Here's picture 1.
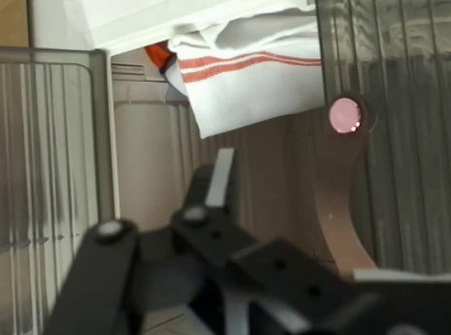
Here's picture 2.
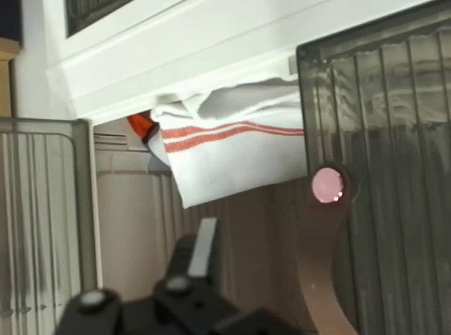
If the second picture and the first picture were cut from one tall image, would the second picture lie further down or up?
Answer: up
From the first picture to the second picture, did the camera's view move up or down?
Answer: up
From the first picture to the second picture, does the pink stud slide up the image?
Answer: no
